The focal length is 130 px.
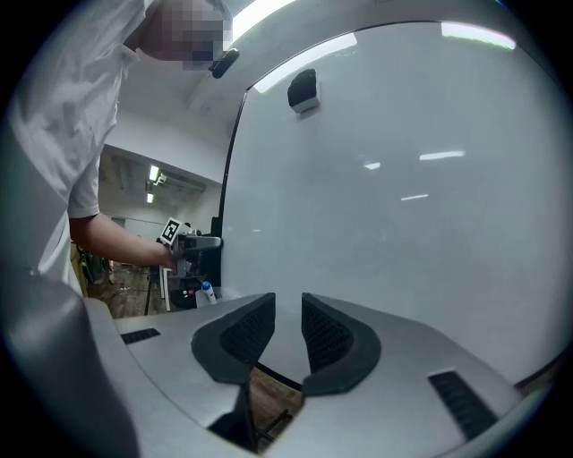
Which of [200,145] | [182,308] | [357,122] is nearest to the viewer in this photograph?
[357,122]

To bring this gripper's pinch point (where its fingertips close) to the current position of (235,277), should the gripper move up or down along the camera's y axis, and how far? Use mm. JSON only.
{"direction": "down", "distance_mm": 48}

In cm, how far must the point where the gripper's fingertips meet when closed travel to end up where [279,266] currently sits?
9.3

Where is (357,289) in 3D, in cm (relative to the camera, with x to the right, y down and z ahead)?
(7.8, 7.1, 13.7)

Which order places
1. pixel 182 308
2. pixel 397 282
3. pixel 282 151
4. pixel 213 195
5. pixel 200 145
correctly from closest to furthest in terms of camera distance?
1. pixel 397 282
2. pixel 282 151
3. pixel 182 308
4. pixel 200 145
5. pixel 213 195

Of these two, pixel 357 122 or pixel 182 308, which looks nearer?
pixel 357 122

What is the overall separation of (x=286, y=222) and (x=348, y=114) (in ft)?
0.654

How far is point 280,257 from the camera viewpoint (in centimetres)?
20.0

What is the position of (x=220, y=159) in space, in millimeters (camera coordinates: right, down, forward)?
(-1187, -1171, 2077)

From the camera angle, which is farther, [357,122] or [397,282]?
[357,122]

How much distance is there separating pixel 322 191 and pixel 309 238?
0.065 metres

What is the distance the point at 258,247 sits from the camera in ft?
0.749

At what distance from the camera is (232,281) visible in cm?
25.6

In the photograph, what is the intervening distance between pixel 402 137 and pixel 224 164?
2583 millimetres

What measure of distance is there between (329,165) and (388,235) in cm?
12.0

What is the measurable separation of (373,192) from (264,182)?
0.181m

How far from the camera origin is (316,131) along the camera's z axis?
195mm

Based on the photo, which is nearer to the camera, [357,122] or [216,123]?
[357,122]

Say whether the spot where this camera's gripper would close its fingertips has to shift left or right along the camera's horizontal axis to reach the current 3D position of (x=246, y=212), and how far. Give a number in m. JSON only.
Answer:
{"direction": "left", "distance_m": 0.076}

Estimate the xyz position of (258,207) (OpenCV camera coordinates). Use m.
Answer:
(-0.056, -0.036, 0.242)

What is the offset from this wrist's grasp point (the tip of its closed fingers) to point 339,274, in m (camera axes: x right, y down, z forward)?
(0.068, 0.003, 0.045)

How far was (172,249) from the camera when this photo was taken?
0.929 feet

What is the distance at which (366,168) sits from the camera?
0.147m

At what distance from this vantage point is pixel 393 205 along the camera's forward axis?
12.7 cm

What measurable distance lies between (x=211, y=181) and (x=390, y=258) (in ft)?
8.130

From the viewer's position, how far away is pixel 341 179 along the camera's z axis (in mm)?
165

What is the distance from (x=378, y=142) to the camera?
14.1 cm
